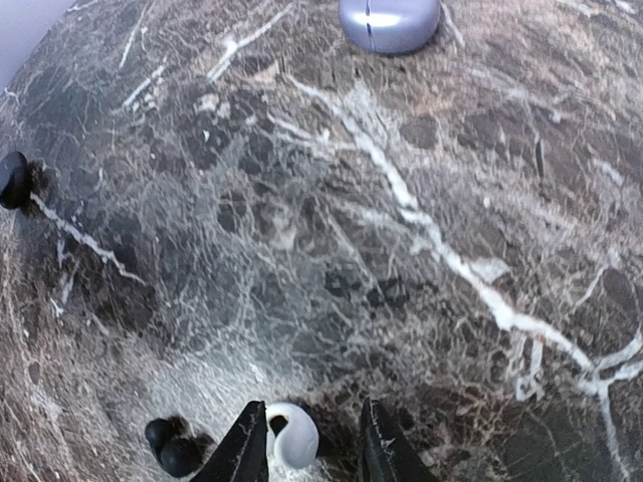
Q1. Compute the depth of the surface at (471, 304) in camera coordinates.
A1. about 4 in

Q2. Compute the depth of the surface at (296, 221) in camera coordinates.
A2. about 5 in

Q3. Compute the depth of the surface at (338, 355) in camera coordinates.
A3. about 4 in

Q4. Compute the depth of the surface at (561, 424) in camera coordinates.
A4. about 3 in

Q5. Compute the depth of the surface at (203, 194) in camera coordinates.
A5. about 6 in

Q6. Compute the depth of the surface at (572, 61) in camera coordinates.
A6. about 4 in

